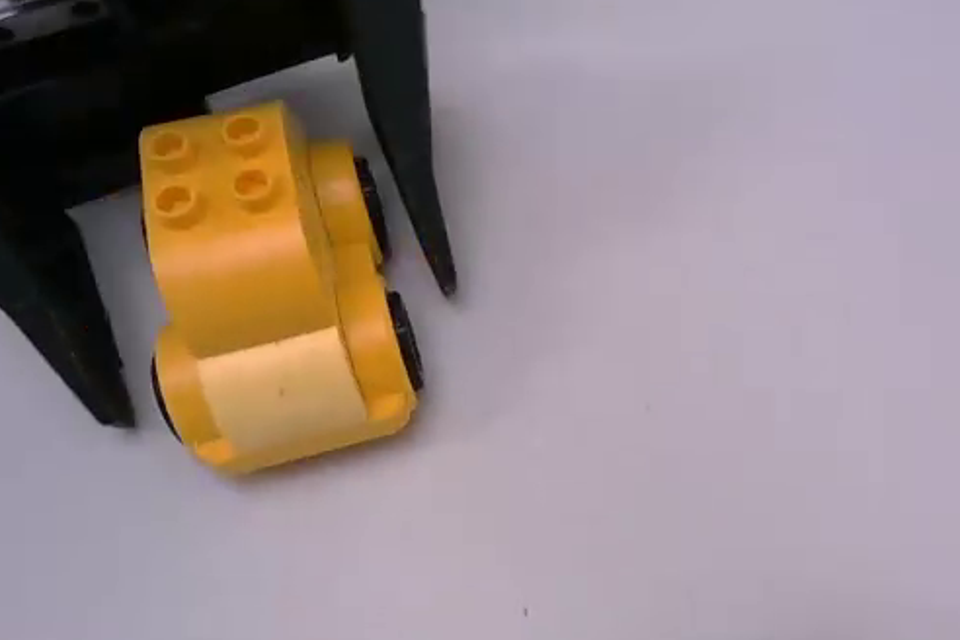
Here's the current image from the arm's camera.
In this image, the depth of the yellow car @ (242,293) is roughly 6.4in.
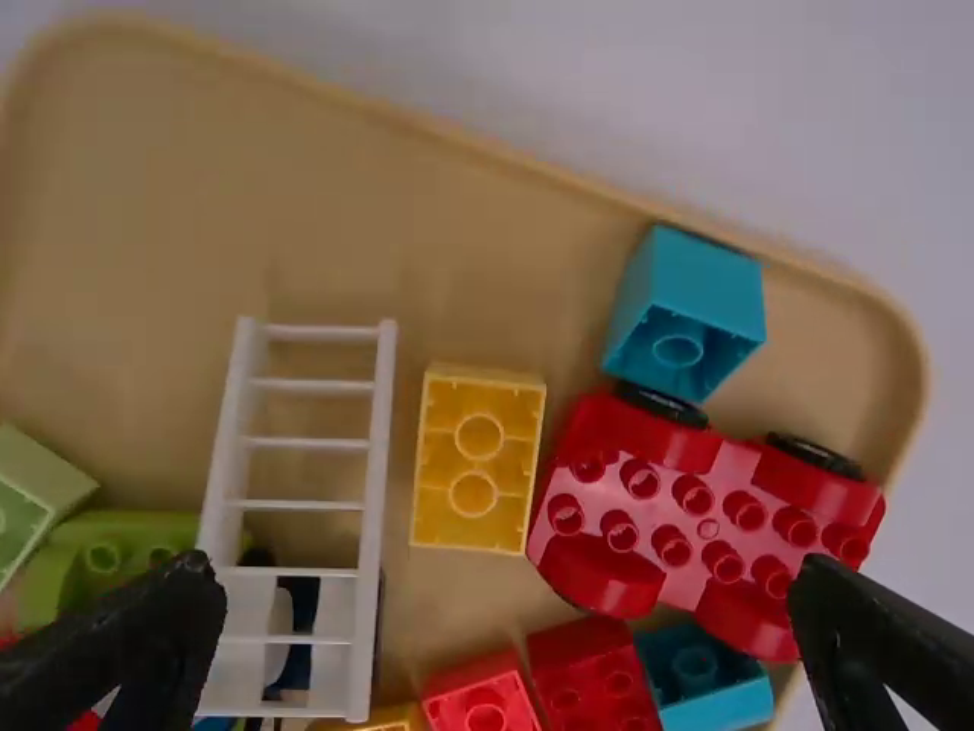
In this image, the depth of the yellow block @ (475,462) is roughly 6.5in.
